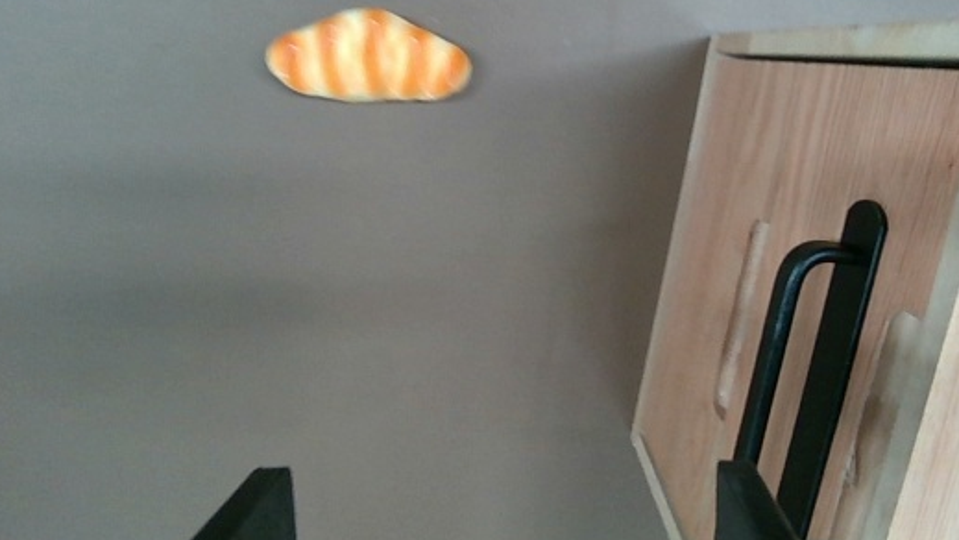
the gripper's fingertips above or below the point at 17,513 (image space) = Above.
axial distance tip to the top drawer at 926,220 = 110mm.
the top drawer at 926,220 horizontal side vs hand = Right.
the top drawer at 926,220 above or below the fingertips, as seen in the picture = Above.
